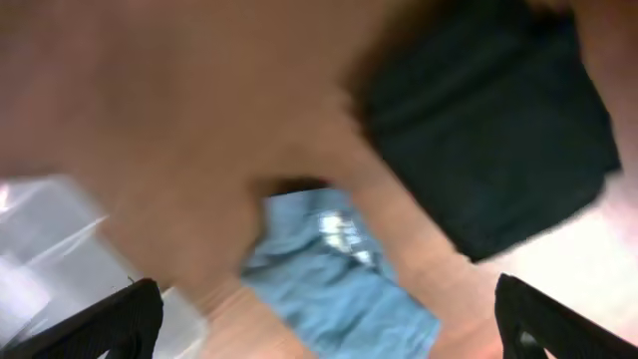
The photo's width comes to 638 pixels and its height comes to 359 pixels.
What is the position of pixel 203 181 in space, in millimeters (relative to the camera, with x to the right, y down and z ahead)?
(-114, 4, 329)

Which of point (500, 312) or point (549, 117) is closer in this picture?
point (500, 312)

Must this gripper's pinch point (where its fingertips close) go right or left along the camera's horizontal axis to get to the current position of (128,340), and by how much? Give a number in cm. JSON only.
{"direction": "left", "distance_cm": 4.8}

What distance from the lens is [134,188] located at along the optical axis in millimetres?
334

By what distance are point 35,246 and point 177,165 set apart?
0.188 m

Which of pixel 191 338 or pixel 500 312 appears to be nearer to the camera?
pixel 500 312

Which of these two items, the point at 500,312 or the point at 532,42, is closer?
the point at 500,312

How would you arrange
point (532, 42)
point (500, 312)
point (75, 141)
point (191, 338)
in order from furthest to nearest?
point (191, 338) → point (75, 141) → point (532, 42) → point (500, 312)

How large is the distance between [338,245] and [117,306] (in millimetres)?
247

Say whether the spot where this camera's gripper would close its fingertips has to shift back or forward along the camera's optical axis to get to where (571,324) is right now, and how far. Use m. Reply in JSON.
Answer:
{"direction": "back", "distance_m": 0.028}

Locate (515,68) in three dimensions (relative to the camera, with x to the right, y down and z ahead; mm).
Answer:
(171, -94, 274)

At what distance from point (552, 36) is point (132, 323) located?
0.345 meters

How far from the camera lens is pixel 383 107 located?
28.7 centimetres

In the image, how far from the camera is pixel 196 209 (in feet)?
1.100

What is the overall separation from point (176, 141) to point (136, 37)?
0.102 metres

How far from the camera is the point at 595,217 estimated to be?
319mm

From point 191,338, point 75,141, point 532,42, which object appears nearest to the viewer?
point 532,42

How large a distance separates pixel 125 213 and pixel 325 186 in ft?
0.702

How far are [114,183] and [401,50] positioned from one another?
314 mm

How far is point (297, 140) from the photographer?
0.316 meters

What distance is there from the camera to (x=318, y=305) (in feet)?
1.038

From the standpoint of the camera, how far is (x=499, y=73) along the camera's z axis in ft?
0.909

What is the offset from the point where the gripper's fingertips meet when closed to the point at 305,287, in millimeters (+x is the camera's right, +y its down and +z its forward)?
(-10, 71, 218)

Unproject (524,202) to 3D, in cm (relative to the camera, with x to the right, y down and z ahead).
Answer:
(19.2, 2.3, 29.5)

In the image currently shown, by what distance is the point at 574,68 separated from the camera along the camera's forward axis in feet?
0.903

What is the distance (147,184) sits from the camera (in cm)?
33.2

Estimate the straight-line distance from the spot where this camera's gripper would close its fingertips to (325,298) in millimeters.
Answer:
234
